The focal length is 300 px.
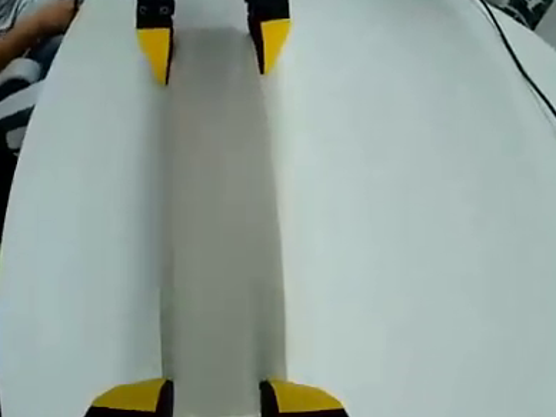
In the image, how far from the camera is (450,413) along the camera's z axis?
0.142 metres

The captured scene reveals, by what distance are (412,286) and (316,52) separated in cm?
18.9

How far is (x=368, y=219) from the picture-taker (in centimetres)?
17.8

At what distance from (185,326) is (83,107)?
18.3cm

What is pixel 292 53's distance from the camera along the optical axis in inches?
8.73

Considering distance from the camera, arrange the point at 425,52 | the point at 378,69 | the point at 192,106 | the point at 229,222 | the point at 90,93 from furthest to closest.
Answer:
1. the point at 425,52
2. the point at 378,69
3. the point at 90,93
4. the point at 192,106
5. the point at 229,222

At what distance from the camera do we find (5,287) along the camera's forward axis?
13.5 cm

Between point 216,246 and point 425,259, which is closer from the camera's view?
point 216,246

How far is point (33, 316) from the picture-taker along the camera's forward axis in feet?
0.434

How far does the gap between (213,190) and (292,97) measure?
10.2 cm

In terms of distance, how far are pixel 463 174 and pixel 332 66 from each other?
0.130m

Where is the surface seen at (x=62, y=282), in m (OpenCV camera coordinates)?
(-0.128, 0.042, 0.143)

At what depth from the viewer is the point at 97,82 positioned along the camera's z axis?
198mm

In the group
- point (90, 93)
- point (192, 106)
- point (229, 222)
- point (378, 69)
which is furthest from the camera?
point (378, 69)

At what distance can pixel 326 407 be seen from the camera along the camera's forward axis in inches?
3.12

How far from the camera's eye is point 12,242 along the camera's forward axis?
14.6cm

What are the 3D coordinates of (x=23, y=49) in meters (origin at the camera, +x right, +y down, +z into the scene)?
(-0.446, -0.330, 0.356)

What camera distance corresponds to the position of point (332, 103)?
20.6 centimetres

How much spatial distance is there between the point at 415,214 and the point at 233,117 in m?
0.127

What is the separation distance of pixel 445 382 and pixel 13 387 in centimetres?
28.5

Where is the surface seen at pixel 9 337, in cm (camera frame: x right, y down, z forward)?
(-17.2, 8.1, 12.4)

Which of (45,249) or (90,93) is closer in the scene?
(45,249)

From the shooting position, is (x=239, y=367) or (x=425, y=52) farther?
(x=425, y=52)
